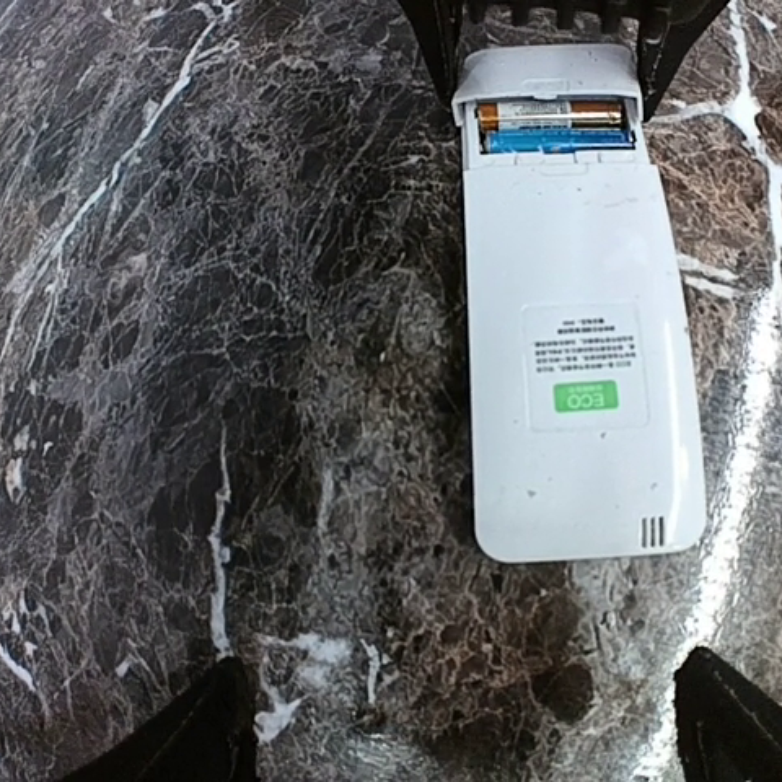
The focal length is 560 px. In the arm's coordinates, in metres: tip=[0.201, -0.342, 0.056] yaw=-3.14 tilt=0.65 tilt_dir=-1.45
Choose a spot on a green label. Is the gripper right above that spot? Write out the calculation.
Green label: pixel (574, 398)
Where the gripper would land: (481, 640)
Gap right in the image ≈ 0.023 m
Gap up in the image ≈ 0.059 m
Image right, in the arm's axes = (cos(yaw), sin(yaw)) = (cos(-3.14), sin(-3.14)) = (-1.000, -0.002)
Image up, in the arm's axes = (-sin(yaw), cos(yaw)) = (0.002, -1.000)
Move = gap right * image right + gap up * image up = 0.023 * (-1.000, -0.002) + 0.059 * (0.002, -1.000) = (-0.023, -0.059) m
New position = tip + move = (0.201, -0.342) + (-0.023, -0.059) = (0.178, -0.401) m
Length of the move = sqrt((-0.023)^2 + (-0.059)^2) = 0.063 m
Lined up (within 0.02 m)? 0.063 >= 0.02, so no
